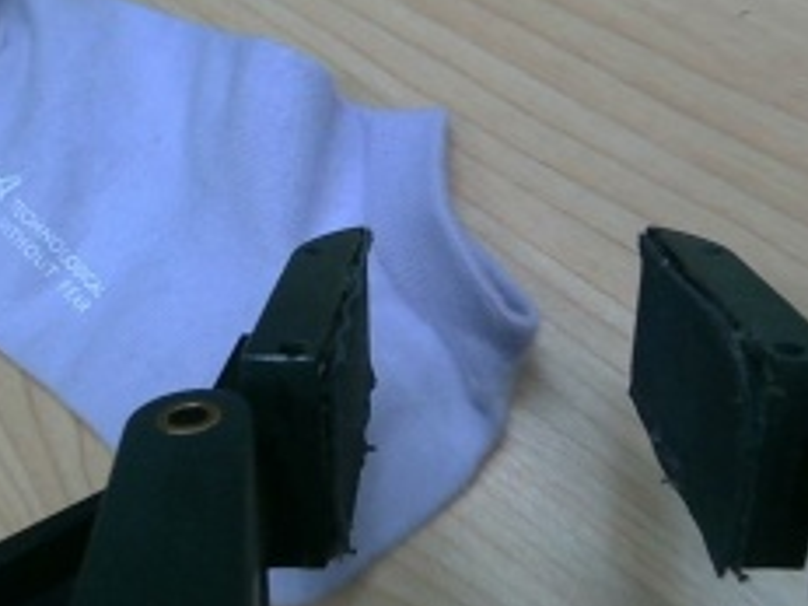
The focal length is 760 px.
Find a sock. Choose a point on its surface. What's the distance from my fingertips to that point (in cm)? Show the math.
Where the fingertips would meet: at (499, 285), depth ≈ 11.2 cm
Sock: at (92, 152), depth ≈ 16.3 cm
Forward = object depth − fingertip depth = 16.3 − 11.2 = 5.1 cm
Right of the fingertips ≈ -8.3 cm
Down from the fingertips ≈ -2.5 cm
Straight-line distance = √(forward² + right² + down²) = √(5.1² + (-8.3)² + (-2.5)²) = 10.1 cm
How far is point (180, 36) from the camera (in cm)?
17.2
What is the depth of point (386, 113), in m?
0.160
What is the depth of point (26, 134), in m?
0.166
